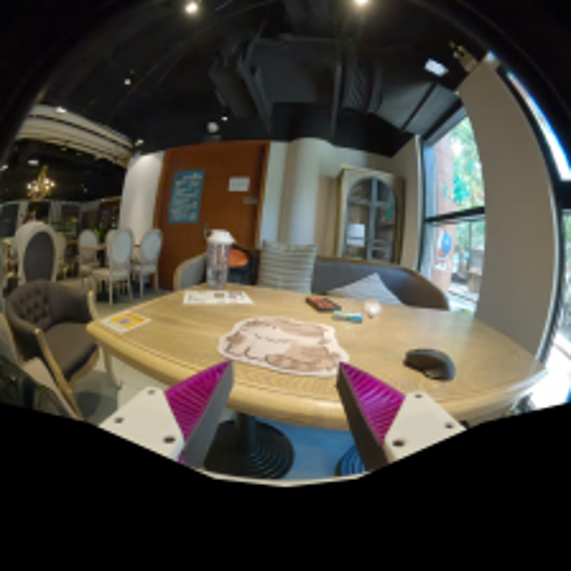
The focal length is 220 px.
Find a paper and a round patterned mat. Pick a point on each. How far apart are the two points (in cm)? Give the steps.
Paper: pixel (118, 322), depth ~ 41.0 cm
Round patterned mat: pixel (281, 345), depth ~ 43.2 cm
Offset across the image ~ 38.9 cm
Depth offset = 43.2 - 41.0 = 2.2 cm
Straight-line distance = sqrt(offset across the image**2 + depth offset**2) = sqrt(38.9**2 + 2.2**2) = 39.0 cm
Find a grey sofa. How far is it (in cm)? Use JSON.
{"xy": [358, 274], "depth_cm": 172.7}
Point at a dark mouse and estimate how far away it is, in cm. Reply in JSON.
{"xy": [429, 365], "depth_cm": 32.9}
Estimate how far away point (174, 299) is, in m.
0.65
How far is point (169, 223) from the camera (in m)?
3.23
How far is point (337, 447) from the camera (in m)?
0.98
